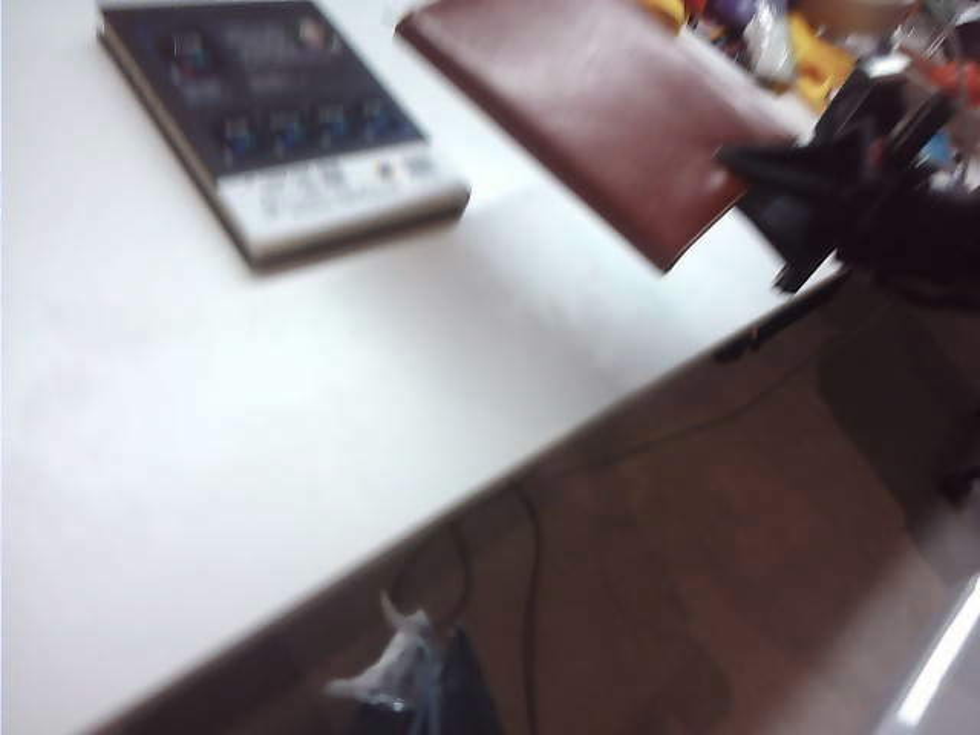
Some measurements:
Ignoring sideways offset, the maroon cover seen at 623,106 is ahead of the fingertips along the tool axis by 15.4 in.
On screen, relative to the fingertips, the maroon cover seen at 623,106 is higher.
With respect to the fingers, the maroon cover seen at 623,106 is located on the right.
